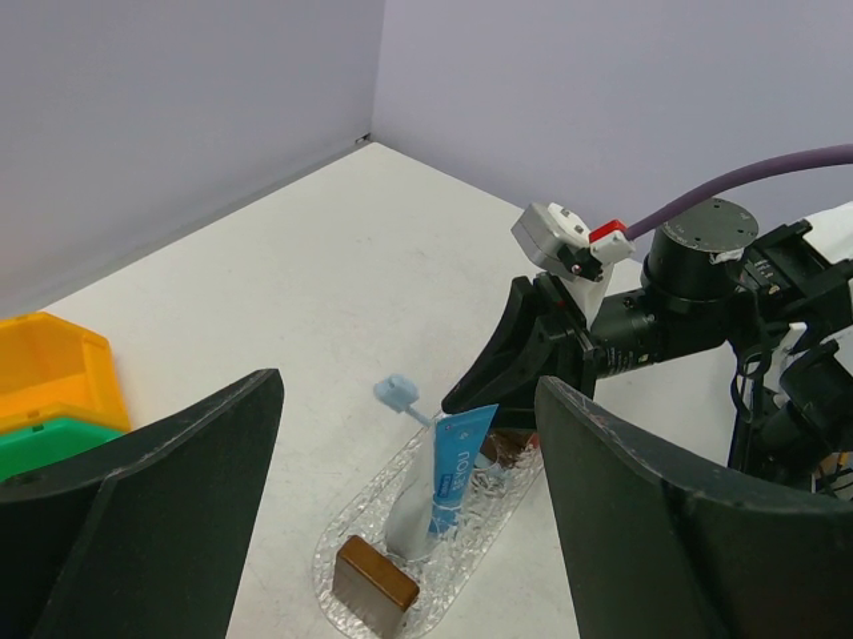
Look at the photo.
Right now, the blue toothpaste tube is 21.4 centimeters from the gripper tips.
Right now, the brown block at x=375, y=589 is 24.7 centimeters from the gripper tips.
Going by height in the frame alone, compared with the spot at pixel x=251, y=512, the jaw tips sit higher.
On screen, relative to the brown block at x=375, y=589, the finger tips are higher.
